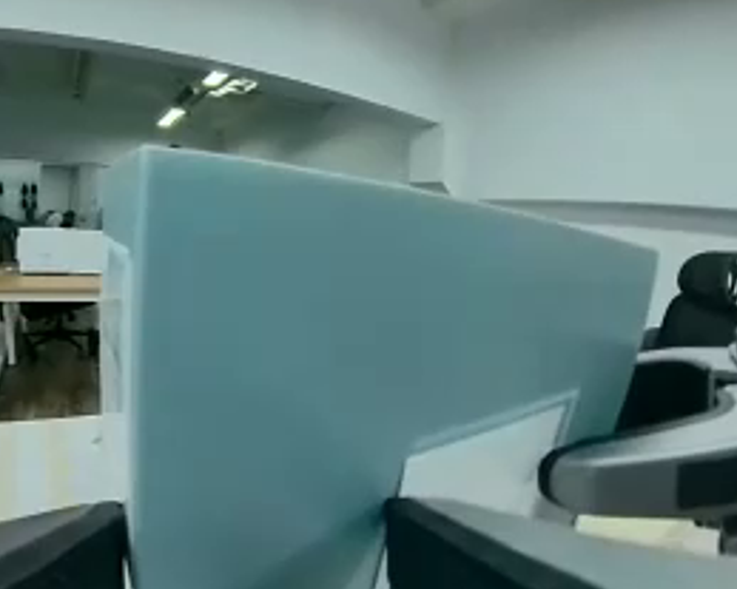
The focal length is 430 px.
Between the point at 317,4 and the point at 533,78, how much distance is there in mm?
1671

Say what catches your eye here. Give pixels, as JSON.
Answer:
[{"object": "box", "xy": [325, 399]}]

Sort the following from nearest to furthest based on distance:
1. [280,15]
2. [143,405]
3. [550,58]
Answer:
[143,405]
[280,15]
[550,58]

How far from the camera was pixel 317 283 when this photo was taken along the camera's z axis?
64 mm

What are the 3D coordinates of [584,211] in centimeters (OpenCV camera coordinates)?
(153.7, -56.7, 300.9)

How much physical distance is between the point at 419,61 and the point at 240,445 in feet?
12.590

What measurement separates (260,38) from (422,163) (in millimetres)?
1758

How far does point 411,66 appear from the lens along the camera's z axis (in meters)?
3.301

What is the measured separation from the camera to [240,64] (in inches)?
95.46

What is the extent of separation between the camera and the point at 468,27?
341.5 centimetres

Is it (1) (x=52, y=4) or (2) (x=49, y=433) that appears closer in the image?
(2) (x=49, y=433)

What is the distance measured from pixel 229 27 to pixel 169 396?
9.677 ft

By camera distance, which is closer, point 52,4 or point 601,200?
point 52,4

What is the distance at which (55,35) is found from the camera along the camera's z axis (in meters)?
1.718

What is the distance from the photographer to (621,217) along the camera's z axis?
282.9 centimetres

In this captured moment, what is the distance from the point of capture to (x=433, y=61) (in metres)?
3.442

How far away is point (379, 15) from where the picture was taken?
305.0 centimetres

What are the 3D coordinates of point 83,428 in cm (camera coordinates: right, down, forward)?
(-40.2, 20.1, 51.6)
